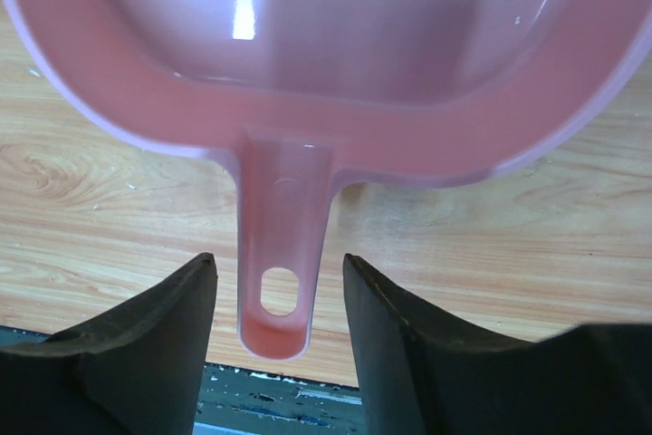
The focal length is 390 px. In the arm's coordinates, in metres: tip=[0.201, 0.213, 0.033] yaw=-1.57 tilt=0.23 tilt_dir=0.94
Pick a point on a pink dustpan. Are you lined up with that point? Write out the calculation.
Pink dustpan: pixel (327, 94)
Going straight down, the gripper lands at: (266, 262)
Gap right in the image: about 0.018 m
Gap up in the image: about 0.060 m
Image right, in the arm's axes = (cos(yaw), sin(yaw)) = (cos(-1.57), sin(-1.57)) = (0.001, -1.000)
Image up, in the arm's axes = (-sin(yaw), cos(yaw)) = (1.000, 0.001)
Move = gap right * image right + gap up * image up = 0.018 * (0.001, -1.000) + 0.060 * (1.000, 0.001) = (0.060, -0.018) m
Target = tip + move = (0.201, 0.213) + (0.060, -0.018) = (0.261, 0.195) m
Length of the move = sqrt(0.060^2 + (-0.018)^2) = 0.063 m
Lined up (within 0.02 m)? 0.063 >= 0.02, so no
